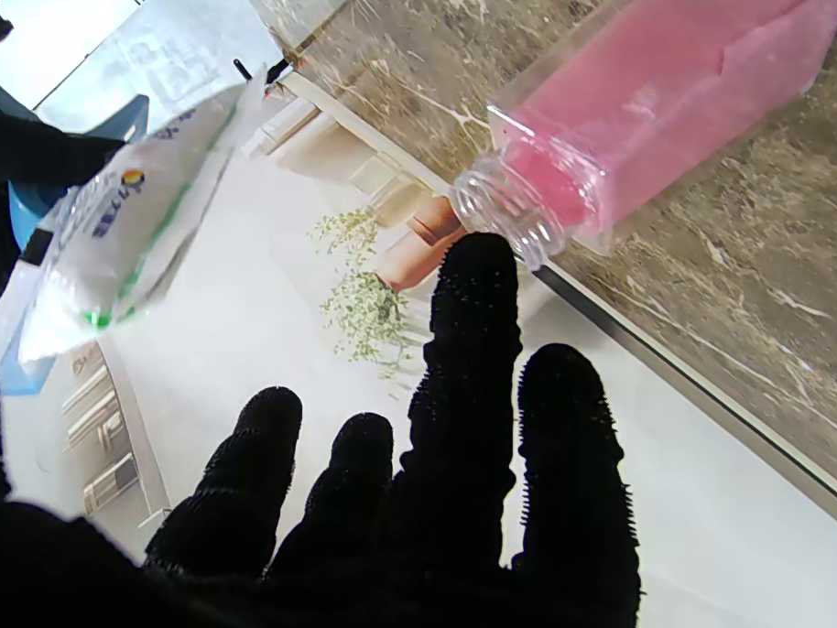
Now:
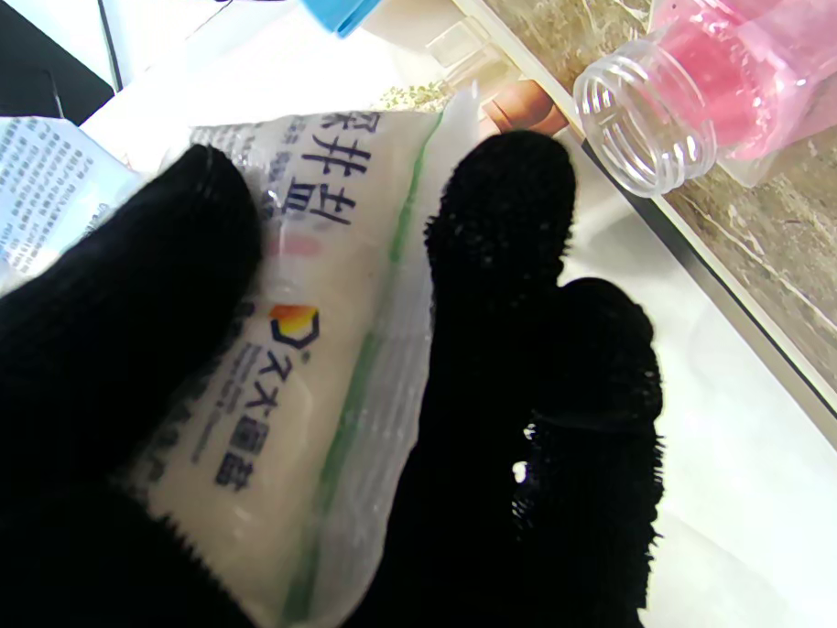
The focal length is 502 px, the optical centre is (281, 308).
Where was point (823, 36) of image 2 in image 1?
[607, 139]
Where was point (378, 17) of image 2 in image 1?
[301, 159]
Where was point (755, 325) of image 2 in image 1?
[686, 379]
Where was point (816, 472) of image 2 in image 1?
[787, 512]
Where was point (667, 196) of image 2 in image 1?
[576, 276]
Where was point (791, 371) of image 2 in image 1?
[731, 416]
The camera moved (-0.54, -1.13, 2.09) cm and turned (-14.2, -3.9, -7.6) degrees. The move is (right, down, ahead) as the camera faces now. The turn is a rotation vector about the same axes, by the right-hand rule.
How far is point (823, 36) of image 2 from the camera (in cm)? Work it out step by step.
Match in image 1: (607, 139)
Lens distortion: too large to triangulate
Depth by eye ≈ 11.6 cm
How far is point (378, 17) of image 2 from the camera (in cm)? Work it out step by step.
Match in image 1: (301, 159)
Lens distortion: small
Without the rotation = (301, 159) rotated by (14.2, 3.9, 7.6) degrees = (371, 15)
Disparity in x = 371 − 378 = -7 px, too small to triangulate
Depth by eye ≈ 83.8 cm
